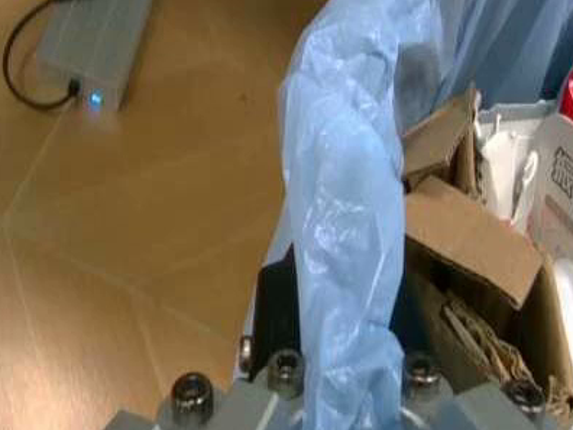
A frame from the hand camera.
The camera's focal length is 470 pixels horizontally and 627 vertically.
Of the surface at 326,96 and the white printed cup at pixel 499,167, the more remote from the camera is the white printed cup at pixel 499,167.
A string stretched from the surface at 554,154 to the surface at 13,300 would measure 0.695m.
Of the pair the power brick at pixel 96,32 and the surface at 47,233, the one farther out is the power brick at pixel 96,32.
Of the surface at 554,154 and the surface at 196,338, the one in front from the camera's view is the surface at 554,154.
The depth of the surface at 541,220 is 0.137m.
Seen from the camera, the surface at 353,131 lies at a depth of 0.086m.
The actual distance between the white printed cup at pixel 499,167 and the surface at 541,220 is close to 0.017m.
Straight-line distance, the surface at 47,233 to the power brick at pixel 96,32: 0.275m.
